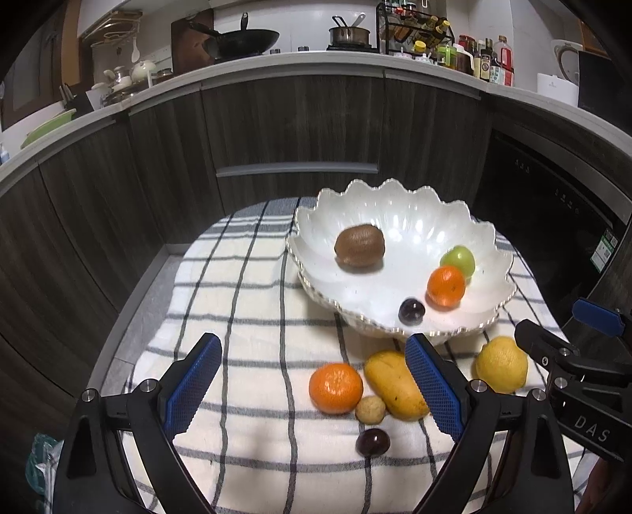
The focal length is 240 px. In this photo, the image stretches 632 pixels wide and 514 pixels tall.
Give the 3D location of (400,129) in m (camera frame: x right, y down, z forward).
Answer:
(0.284, -0.453, 0.657)

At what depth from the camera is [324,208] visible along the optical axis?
338mm

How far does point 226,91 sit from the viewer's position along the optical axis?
1.926 ft

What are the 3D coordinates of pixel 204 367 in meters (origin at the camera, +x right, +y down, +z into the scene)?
(-0.045, 0.041, 0.088)

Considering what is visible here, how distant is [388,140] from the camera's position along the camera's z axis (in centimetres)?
69.3

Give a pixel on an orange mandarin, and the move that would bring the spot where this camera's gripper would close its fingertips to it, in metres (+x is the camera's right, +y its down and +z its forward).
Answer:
(446, 285), offset (0.147, -0.017, 0.107)

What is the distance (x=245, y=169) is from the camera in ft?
2.59

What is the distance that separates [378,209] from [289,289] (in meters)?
0.19

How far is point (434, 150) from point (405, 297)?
0.68m

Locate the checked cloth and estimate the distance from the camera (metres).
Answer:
(245,301), 0.284 metres

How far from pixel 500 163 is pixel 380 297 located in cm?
70.8

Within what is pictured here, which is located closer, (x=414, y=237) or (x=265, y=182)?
(x=414, y=237)

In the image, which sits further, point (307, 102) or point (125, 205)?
point (125, 205)

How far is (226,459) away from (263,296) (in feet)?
0.62

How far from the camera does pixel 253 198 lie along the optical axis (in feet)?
2.85

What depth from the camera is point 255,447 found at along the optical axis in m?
0.16

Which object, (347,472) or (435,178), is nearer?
(347,472)

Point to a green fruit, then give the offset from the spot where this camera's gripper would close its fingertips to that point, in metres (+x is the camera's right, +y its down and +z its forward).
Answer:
(458, 259), offset (0.177, -0.046, 0.127)

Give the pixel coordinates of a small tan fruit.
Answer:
[370, 410]

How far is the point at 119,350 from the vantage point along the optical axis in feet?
2.29

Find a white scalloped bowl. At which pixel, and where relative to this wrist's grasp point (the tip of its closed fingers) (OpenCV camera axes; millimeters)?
(399, 214), offset (138, -122, 233)

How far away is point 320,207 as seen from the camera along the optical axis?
332 millimetres

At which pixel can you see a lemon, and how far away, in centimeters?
(502,364), 15.9 centimeters
